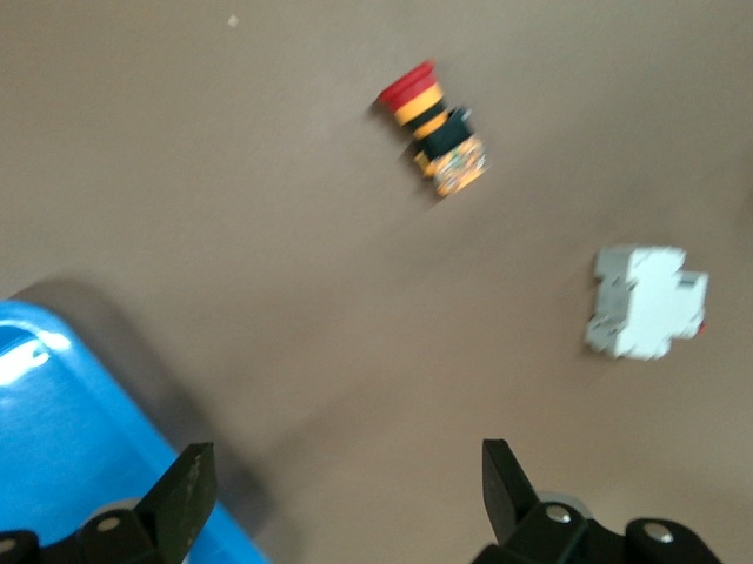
Query: How far off are the gripper fingertips from the white breaker at x=646, y=302?
Result: 257 millimeters.
